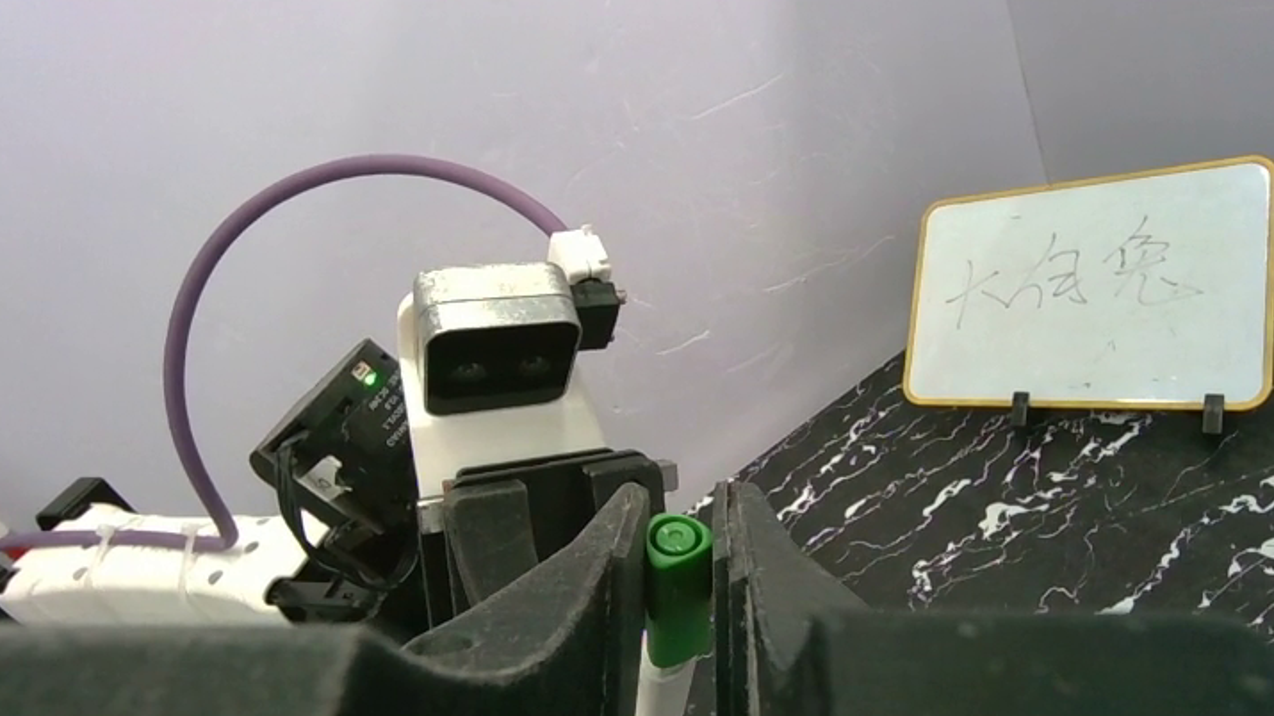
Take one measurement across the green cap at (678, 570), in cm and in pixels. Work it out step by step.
True size: about 2.6 cm
Edge pixels: (678, 515), (678, 663)
Size in the image = 663 - 515 = 148 px
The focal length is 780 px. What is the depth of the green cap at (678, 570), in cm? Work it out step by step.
Distance from the camera = focal length * true size / size in the image = 780 * 2.6 / 148 = 13.7 cm
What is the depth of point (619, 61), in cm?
65.2
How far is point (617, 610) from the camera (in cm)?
9.2
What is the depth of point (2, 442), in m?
0.568
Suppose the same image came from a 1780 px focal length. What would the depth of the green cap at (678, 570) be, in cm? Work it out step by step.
Distance from the camera = focal length * true size / size in the image = 1780 * 2.6 / 148 = 31.3 cm
